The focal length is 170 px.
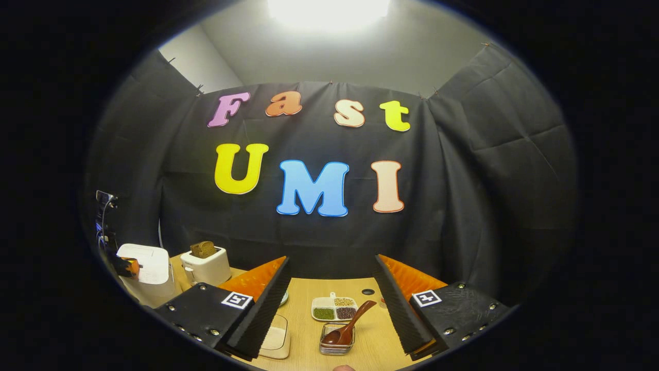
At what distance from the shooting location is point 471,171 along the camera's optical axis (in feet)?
2.039

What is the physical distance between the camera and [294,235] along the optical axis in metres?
0.746

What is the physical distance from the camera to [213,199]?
72.8 cm

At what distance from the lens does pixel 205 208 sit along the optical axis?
71.3cm

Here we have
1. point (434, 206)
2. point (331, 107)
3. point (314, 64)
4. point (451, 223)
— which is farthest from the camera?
point (314, 64)

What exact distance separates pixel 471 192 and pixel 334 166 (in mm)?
729

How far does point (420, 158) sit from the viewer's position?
84.4 cm

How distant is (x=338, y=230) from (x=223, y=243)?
0.621 m

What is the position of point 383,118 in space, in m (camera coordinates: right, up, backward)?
(0.333, 0.492, -0.911)

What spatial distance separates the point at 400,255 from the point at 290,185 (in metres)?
0.700

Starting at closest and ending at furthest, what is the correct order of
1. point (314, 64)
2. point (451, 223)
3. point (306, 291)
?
point (306, 291)
point (451, 223)
point (314, 64)

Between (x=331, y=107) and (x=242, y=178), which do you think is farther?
(x=331, y=107)

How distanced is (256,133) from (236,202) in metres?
0.441

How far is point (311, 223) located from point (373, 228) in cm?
30.4

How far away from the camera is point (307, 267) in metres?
0.721

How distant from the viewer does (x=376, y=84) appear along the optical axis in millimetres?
1717

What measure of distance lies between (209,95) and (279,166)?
957 millimetres

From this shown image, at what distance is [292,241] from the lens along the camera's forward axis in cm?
74.0

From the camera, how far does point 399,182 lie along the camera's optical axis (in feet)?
2.695

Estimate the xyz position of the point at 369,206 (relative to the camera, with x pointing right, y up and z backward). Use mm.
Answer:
(195, -106, -797)

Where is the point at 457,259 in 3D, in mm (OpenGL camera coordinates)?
(587, -374, -514)

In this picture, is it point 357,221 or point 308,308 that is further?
point 357,221
